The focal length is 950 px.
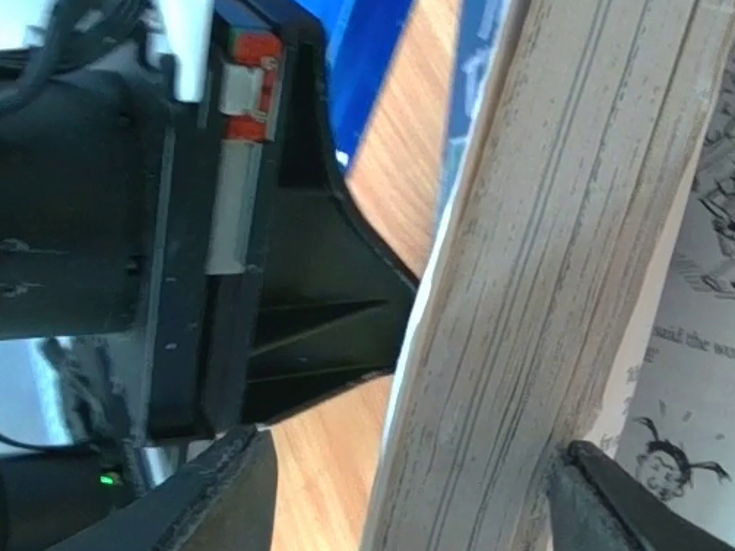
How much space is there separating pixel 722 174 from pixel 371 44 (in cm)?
13.6

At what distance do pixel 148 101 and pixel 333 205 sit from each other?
5.4 centimetres

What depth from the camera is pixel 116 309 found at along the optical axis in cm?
19.6

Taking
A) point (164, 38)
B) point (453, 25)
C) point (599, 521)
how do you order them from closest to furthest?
point (599, 521)
point (164, 38)
point (453, 25)

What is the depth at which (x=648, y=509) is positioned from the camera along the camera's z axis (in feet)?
0.341

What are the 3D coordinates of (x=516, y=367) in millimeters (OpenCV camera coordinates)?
(21, 13, 133)

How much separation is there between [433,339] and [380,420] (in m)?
0.188

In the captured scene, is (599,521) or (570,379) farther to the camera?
(570,379)

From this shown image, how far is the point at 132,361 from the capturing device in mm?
203

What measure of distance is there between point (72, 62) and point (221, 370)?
0.234 feet

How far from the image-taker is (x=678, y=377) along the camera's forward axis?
21.5 centimetres

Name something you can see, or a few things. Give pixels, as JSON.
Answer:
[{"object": "blue cartoon-covered paperback", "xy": [484, 6]}]

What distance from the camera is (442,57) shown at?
0.940ft

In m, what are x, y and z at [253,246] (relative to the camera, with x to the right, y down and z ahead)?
(-0.022, -0.005, 0.190)

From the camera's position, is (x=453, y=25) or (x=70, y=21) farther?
(x=453, y=25)

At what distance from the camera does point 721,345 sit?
205mm

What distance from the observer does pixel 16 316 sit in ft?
0.619

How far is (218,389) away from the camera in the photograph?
0.699 feet
